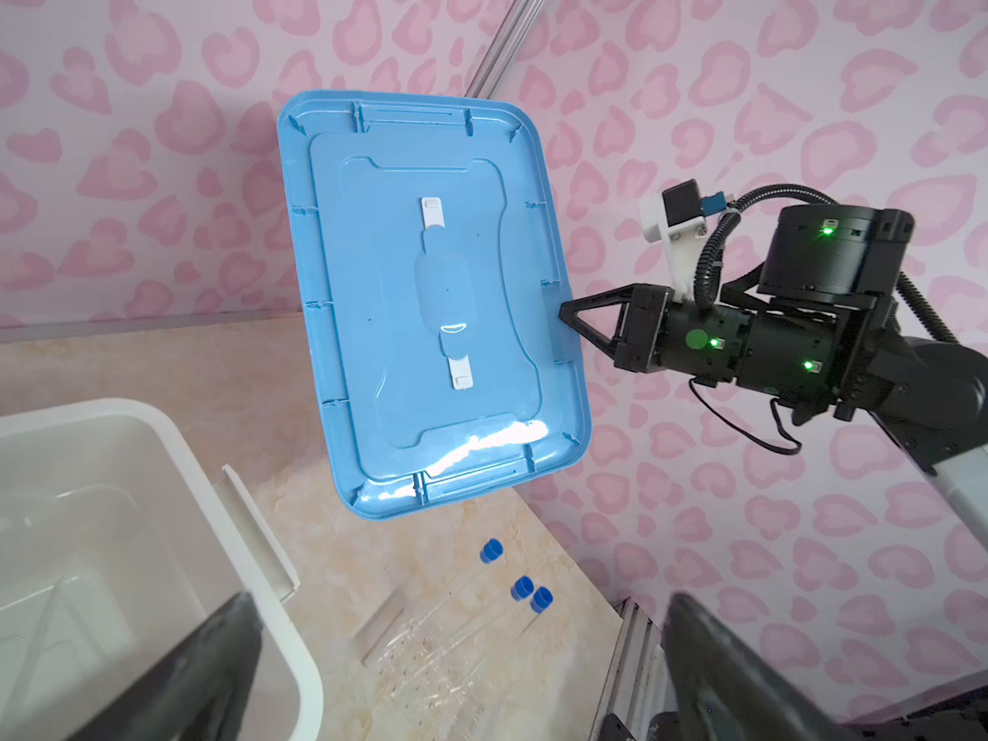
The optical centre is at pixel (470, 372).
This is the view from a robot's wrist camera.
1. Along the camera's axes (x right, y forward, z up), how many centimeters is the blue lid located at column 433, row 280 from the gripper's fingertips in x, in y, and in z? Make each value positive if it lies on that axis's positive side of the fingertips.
(-2.1, 28.0, 12.9)
